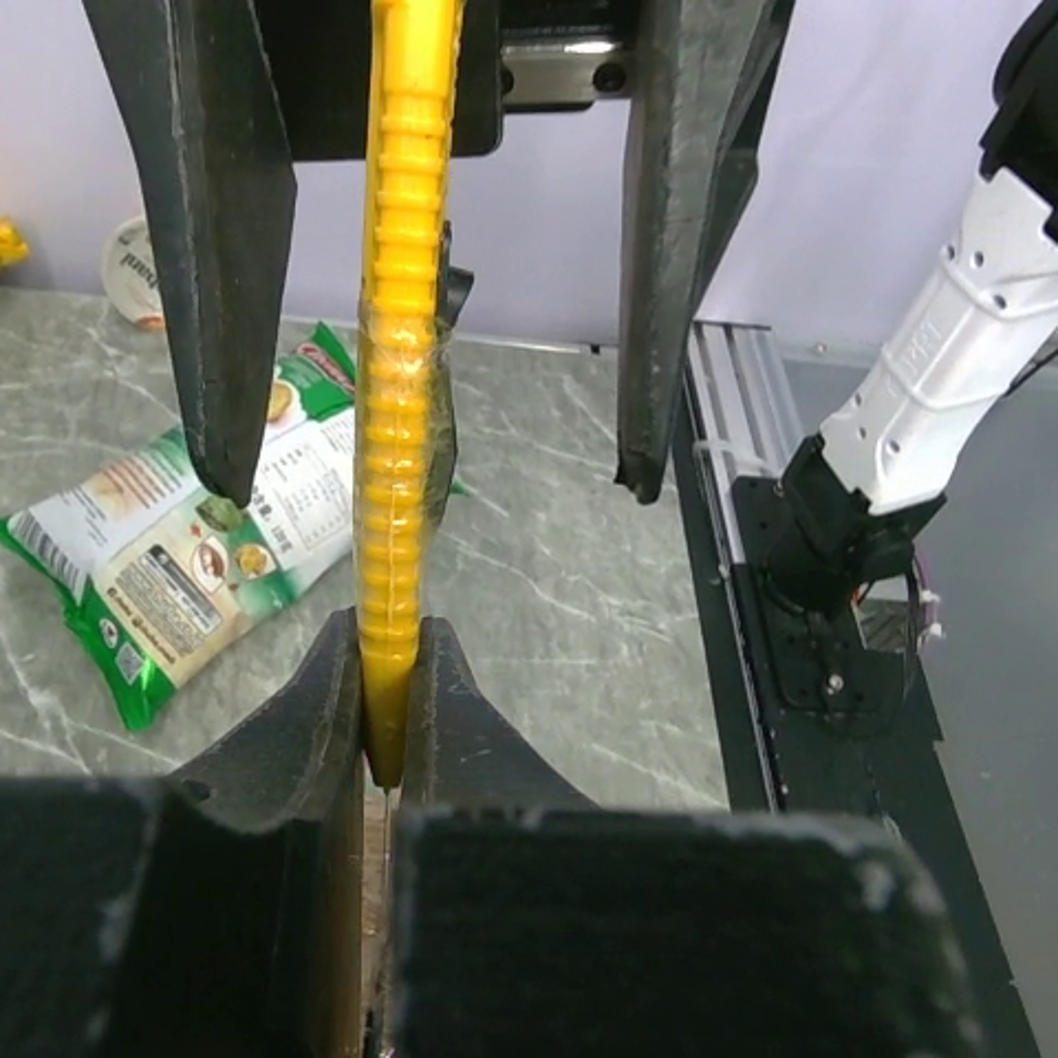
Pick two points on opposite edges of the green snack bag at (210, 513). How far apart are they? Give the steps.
Physical size ≈ 13.2 cm
Edge pixels: (164, 435), (270, 613)
Size in pixels = √((270 - 164)² + (613 - 435)²) = 207 px
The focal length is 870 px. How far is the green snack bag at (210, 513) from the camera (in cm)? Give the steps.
Distance = focal length × physical size / size in pixels = 870 × 13.2 / 207 = 55.5 cm
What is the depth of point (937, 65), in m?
0.62
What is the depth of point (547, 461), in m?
0.69
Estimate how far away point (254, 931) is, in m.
0.05
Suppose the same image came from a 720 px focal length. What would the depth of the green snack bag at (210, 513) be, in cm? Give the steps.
Distance = focal length × physical size / size in pixels = 720 × 13.2 / 207 = 45.9 cm
